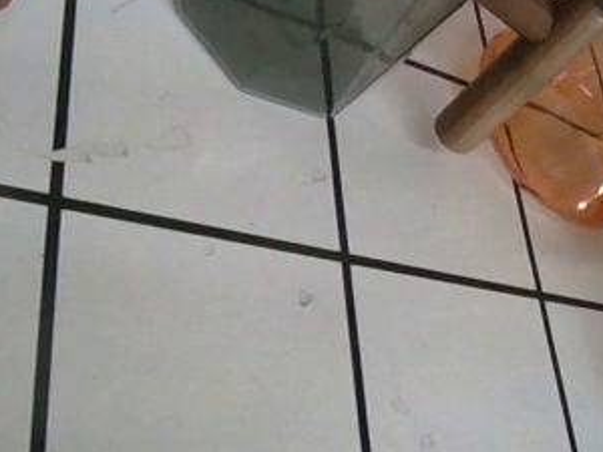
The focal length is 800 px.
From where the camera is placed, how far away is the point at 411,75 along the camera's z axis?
1.106 ft

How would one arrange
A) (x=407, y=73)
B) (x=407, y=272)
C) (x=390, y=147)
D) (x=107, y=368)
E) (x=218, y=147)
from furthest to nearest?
(x=407, y=73) > (x=390, y=147) > (x=407, y=272) > (x=218, y=147) > (x=107, y=368)

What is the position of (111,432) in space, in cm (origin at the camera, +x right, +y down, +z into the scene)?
(-4.8, 5.3, 20.5)

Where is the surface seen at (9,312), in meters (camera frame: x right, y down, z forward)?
(-0.073, 0.022, 0.203)

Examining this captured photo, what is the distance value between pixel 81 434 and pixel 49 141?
0.272 feet

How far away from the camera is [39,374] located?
20.1cm

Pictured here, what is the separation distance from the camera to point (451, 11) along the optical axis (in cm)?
25.4

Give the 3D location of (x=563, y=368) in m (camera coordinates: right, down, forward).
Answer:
(0.105, 0.057, 0.314)

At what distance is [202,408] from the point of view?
8.72 inches

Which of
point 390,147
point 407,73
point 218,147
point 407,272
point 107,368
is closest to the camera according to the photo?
point 107,368

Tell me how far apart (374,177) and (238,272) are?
0.253 feet

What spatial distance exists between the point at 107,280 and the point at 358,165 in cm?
11.2

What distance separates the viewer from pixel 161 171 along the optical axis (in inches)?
9.70

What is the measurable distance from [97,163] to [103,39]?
0.150 ft

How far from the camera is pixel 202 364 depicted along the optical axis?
22.7 centimetres

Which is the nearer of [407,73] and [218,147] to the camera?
[218,147]

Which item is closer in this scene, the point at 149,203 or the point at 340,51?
the point at 149,203

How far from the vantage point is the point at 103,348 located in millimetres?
213

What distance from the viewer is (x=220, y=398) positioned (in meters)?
0.225

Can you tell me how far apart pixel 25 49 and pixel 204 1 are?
6.2cm

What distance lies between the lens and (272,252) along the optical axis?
0.844 ft

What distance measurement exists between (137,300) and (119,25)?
9.5cm

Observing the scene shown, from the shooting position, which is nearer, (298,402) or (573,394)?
(298,402)
